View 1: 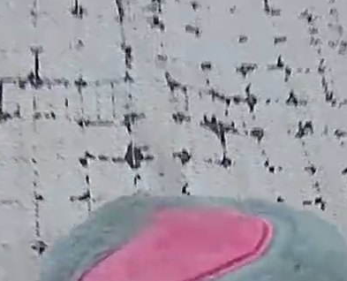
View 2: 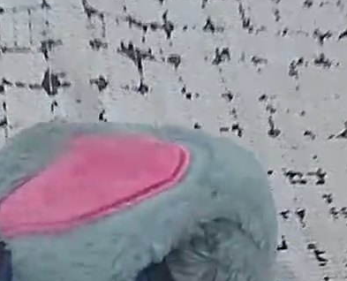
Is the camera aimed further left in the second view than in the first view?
no
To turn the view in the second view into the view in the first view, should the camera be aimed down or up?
up
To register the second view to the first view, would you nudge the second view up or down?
down
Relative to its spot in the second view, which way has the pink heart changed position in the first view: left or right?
right
